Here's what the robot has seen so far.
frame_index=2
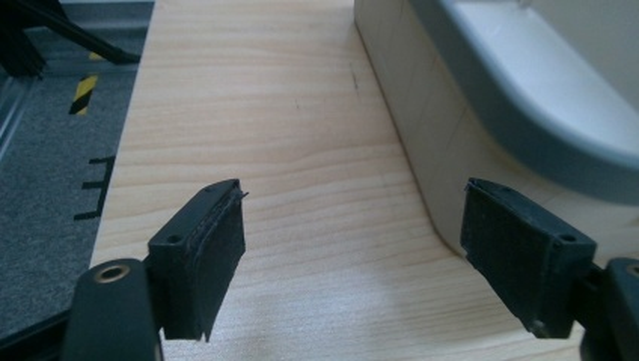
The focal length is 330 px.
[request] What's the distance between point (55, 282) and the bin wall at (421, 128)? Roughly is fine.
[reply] 80 centimetres.
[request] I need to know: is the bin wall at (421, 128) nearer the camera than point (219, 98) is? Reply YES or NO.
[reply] YES.
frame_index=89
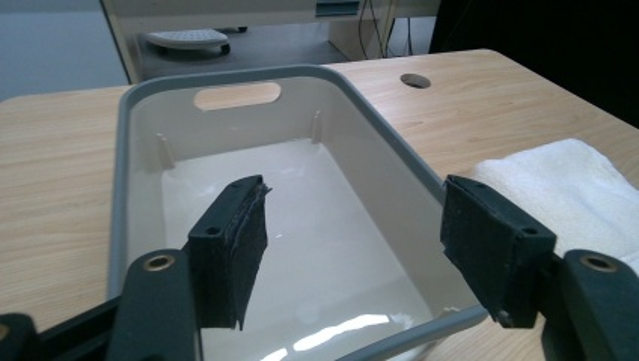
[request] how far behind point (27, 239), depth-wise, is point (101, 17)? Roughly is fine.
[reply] 86 centimetres.
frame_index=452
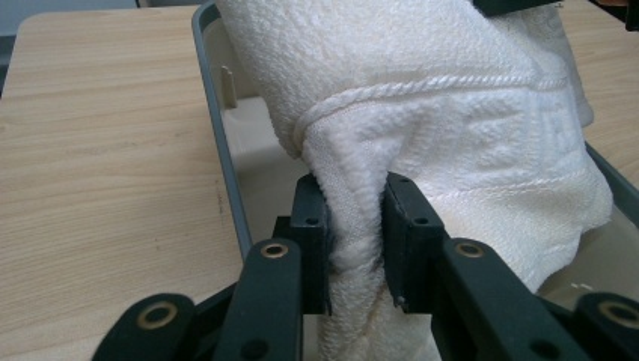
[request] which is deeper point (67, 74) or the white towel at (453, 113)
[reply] Point (67, 74).
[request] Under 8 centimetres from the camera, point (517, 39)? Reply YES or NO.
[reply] NO.
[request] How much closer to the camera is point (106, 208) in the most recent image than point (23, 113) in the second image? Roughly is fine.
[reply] 15 centimetres.
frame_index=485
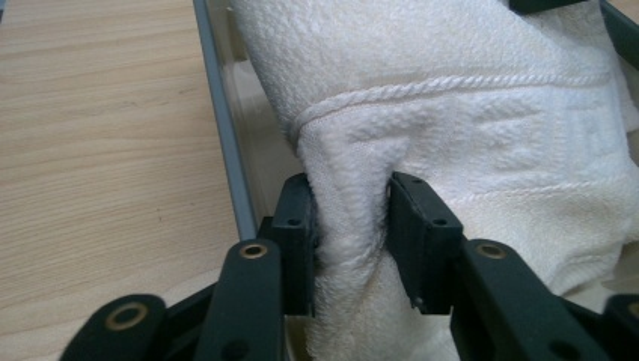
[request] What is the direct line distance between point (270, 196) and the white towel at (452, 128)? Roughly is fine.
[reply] 11 centimetres.
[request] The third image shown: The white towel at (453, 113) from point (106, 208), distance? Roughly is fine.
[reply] 23 centimetres.
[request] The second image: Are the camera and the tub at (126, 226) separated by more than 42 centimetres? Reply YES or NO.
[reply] NO.
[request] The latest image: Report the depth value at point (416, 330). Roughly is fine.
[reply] 9 centimetres.
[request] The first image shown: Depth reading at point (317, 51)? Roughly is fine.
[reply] 25 centimetres.
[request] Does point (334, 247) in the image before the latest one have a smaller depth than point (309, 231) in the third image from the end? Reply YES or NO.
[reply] YES.
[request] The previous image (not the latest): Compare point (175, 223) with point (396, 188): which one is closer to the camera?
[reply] Point (396, 188).
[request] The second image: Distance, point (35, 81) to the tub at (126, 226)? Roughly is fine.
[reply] 134 centimetres.
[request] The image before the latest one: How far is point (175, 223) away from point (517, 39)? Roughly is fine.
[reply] 23 centimetres.
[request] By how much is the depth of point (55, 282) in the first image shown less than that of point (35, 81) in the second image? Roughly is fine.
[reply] 46 centimetres.
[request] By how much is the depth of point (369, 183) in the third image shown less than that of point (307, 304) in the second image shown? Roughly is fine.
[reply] 15 centimetres.
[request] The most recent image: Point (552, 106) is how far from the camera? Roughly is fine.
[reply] 13 centimetres.
